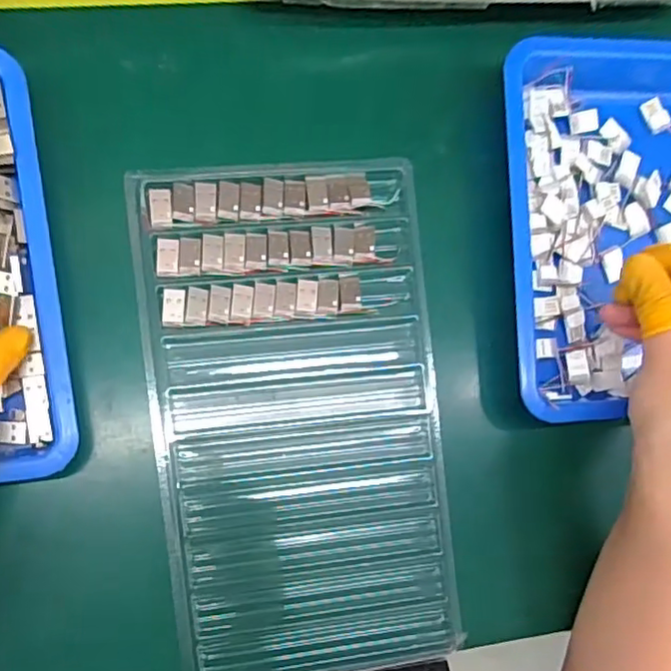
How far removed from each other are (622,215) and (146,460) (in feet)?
1.05

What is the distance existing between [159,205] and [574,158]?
9.73 inches

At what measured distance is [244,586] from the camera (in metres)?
0.31

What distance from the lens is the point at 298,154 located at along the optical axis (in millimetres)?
372

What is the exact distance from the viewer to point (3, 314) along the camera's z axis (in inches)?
12.02

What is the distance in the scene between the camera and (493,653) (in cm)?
105.1

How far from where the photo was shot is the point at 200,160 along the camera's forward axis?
1.167ft

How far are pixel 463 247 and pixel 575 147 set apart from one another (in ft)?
0.30

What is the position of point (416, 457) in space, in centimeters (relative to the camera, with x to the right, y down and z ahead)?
(4.6, 7.6, 34.8)

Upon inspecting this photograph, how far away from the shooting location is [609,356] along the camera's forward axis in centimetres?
38.1

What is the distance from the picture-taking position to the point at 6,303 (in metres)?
0.31

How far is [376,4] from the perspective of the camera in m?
0.39

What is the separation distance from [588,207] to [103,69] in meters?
0.29

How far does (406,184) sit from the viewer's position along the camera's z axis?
0.38 metres

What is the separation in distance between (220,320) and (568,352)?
0.21 meters

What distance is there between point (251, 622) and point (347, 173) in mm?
263

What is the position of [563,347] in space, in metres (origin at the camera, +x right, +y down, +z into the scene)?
(0.134, 0.015, 0.380)

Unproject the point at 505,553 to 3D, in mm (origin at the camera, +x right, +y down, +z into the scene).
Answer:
(104, 138, 357)
